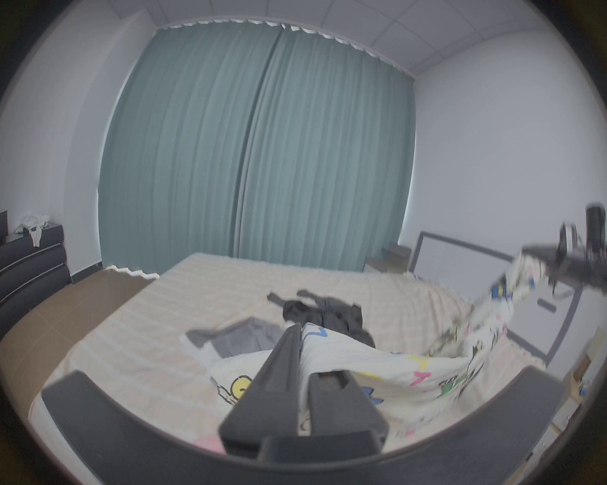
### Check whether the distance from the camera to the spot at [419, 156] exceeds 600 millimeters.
Yes.

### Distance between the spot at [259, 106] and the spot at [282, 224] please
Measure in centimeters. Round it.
About 106 centimeters.

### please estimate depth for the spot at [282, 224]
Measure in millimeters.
About 1432 millimeters.

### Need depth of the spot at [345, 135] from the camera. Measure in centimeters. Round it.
About 135 centimeters.

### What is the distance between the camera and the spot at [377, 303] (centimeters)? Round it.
About 85 centimeters.

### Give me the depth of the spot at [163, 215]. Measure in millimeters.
About 1171 millimeters.

